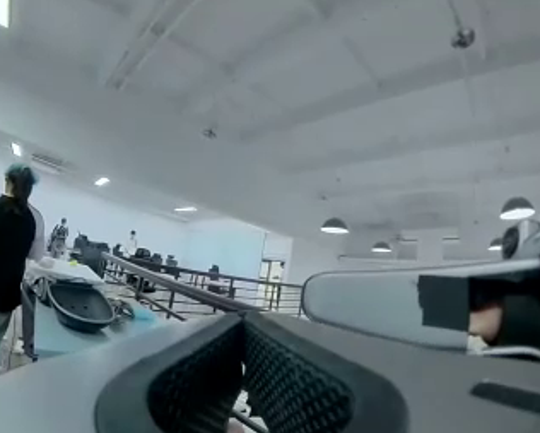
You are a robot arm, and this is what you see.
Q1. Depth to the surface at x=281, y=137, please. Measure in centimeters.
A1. It's about 452.7 cm away.

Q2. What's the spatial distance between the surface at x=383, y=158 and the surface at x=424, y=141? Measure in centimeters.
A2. Estimated: 77.1 cm.

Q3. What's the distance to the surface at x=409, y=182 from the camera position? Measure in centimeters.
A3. Looks like 527.1 cm.

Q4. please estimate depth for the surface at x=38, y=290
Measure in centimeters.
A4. I'd estimate 112.3 cm.

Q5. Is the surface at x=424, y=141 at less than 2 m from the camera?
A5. No.

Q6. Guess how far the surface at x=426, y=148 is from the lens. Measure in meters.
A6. Depth: 3.969 m.

